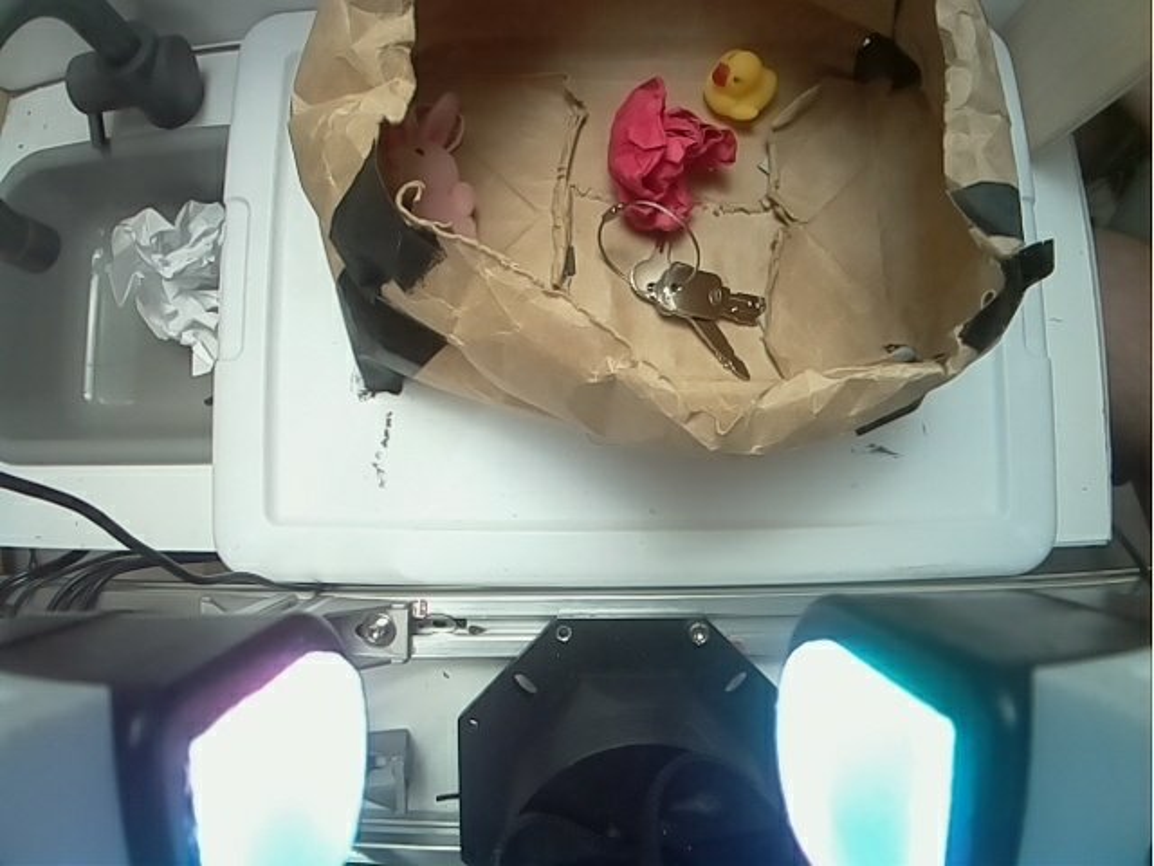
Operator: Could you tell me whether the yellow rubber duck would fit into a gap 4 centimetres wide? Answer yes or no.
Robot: Yes
